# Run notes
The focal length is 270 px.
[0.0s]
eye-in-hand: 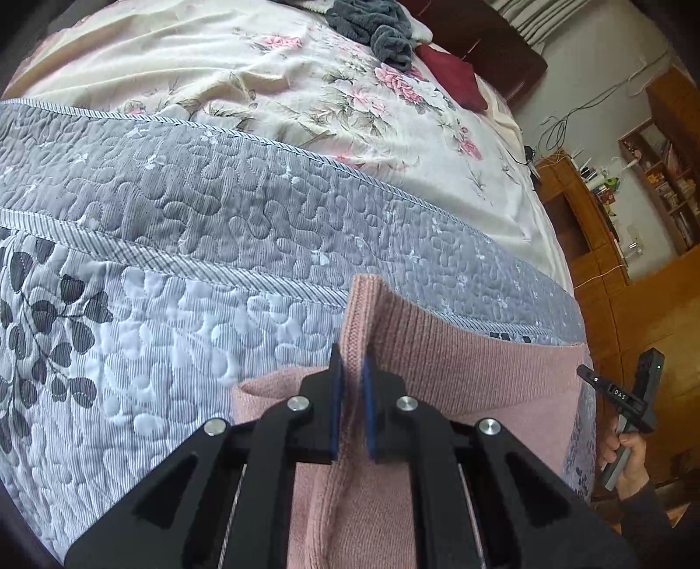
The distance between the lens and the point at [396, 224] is 0.323 meters.
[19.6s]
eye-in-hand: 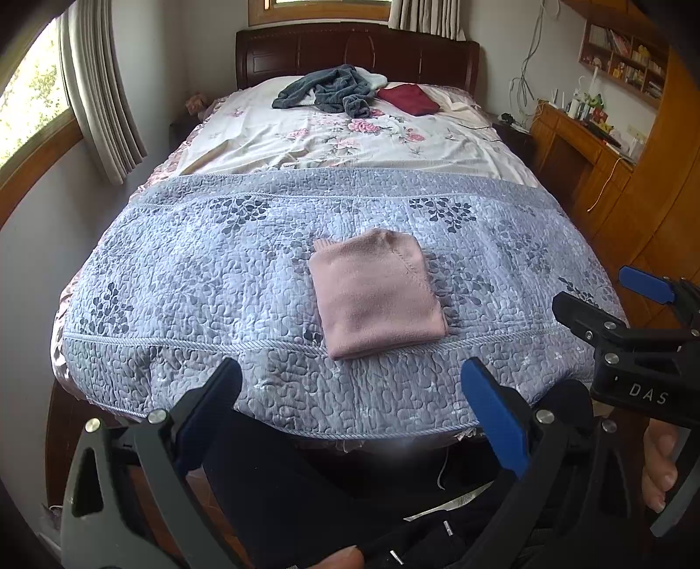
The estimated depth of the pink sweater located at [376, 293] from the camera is 0.484 meters.
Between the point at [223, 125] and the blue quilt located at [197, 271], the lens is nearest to the blue quilt located at [197, 271].
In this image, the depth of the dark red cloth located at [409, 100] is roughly 1.247 meters.
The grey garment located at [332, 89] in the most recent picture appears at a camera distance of 1.176 meters.
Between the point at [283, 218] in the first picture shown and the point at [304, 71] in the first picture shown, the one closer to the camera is the point at [283, 218] in the first picture shown.
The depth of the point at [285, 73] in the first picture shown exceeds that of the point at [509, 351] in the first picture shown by 0.081 meters.
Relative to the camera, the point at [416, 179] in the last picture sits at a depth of 0.825 meters.
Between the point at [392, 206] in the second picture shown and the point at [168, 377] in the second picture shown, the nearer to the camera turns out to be the point at [168, 377] in the second picture shown.
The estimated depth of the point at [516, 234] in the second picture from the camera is 0.657 meters.
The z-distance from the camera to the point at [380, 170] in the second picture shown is 0.856 meters.
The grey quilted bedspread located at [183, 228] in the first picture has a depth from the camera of 0.172 meters.
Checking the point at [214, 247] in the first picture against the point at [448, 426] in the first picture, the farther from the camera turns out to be the point at [214, 247] in the first picture.
